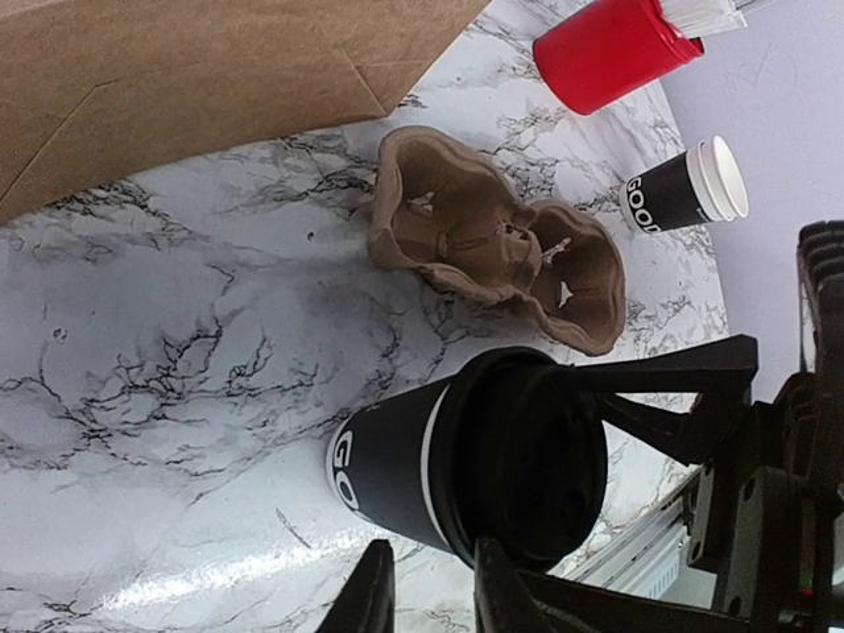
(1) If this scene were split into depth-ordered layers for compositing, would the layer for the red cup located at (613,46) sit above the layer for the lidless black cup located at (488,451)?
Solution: no
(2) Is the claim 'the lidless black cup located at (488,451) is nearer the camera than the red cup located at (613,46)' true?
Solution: yes
